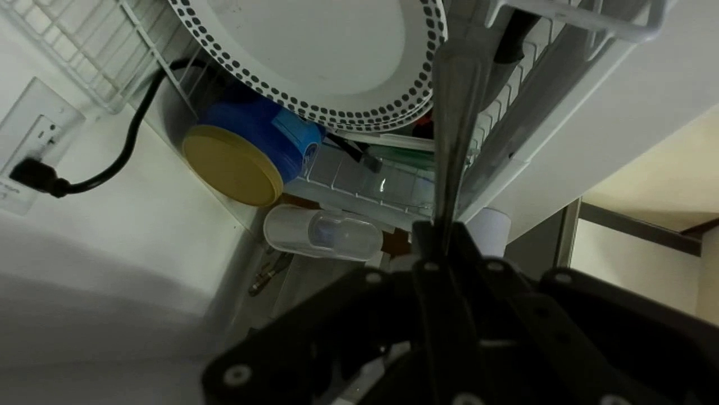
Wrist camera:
Question: Tell me how far into the scene the point at (x=253, y=223) sits, measured from the camera. In m, please. No need to be exact.
Answer: 1.02

Question: depth check: the point at (x=210, y=275) vs the point at (x=130, y=86), which is farther
Answer: point at (x=210, y=275)

Question: Distance from the point at (x=128, y=50) to the point at (x=300, y=78) (m)? No need to be exact.
Answer: 0.21

Question: depth from camera for the point at (x=313, y=107)
In m, please. No need to be exact.
Answer: 0.46

Question: If you stretched a string from the point at (x=313, y=107) straight to the point at (x=210, y=275), how long would it be (m)? No need to be exact.
Answer: 0.60

Question: Estimate the distance from the camera to the point at (x=77, y=88). In m, please. No need to be exact.
Answer: 0.43

